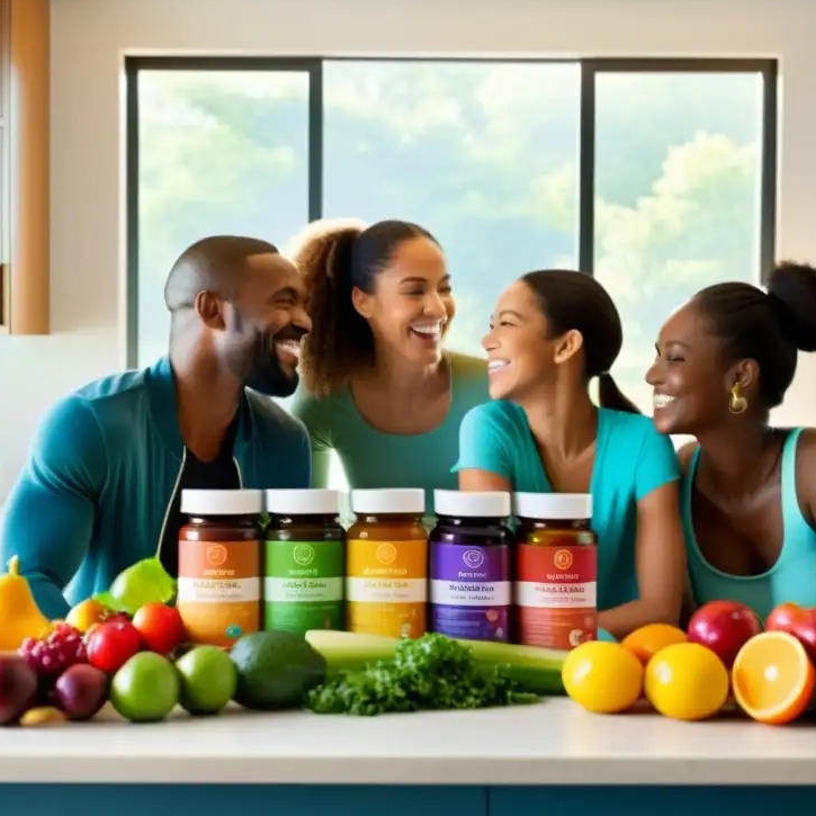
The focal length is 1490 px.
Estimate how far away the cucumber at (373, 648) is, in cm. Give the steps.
Opposite edges: (306, 640), (563, 665)
Actual span ≈ 28.8 cm
Span in pixels = √((563 − 306)² + (665 − 640)²) = 258 px
Distance from the camera = focal length × actual span ÷ span in pixels = 1490 × 28.8 ÷ 258 = 166.3 cm
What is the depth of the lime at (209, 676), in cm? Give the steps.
Opposite edges: (206, 645), (206, 715)
Actual span ≈ 7.4 cm
Span in pixels = 715 − 645 = 70 px
Distance from the camera = focal length × actual span ÷ span in pixels = 1490 × 7.4 ÷ 70 = 157.5 cm
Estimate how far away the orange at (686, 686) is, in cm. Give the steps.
Opposite edges: (643, 681), (730, 681)
Actual span ≈ 9.1 cm
Span in pixels = 730 − 643 = 87 px
Distance from the camera = focal length × actual span ÷ span in pixels = 1490 × 9.1 ÷ 87 = 155.9 cm
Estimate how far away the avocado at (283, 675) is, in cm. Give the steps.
Opposite edges: (233, 665), (326, 665)
Actual span ≈ 9.9 cm
Span in pixels = 326 − 233 = 93 px
Distance from the camera = focal length × actual span ÷ span in pixels = 1490 × 9.9 ÷ 93 = 158.6 cm
